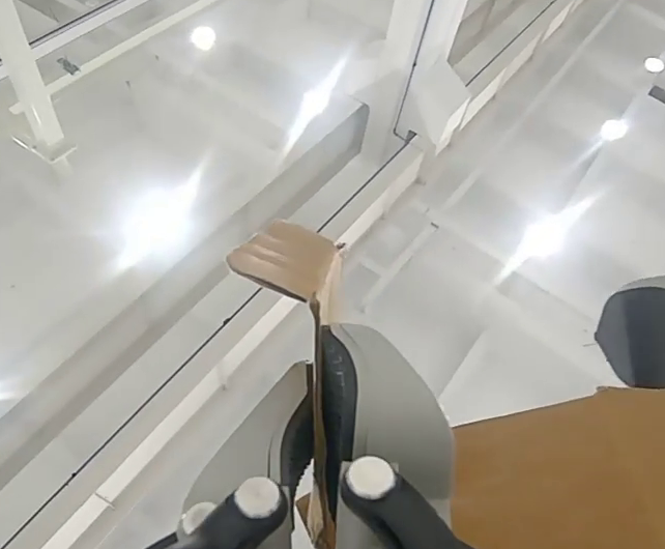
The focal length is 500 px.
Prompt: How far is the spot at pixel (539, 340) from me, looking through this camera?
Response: 420.9 cm.

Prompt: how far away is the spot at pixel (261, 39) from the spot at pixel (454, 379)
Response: 373.3 cm.

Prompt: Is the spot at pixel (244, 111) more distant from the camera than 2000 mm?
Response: Yes.

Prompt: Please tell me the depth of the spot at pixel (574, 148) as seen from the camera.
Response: 533.5 cm.

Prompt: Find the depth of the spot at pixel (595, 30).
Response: 621.0 cm.

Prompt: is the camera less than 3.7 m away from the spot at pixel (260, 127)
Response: No.

